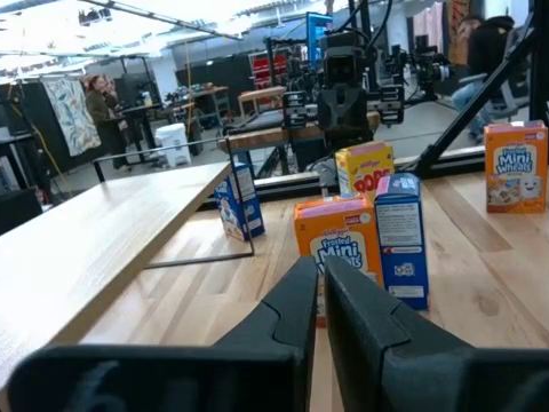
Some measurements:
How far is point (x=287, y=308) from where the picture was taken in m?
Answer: 0.07 m, roughly.
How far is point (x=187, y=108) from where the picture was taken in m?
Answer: 4.29 m, roughly.
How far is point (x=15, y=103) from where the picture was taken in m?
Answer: 3.84 m, roughly.
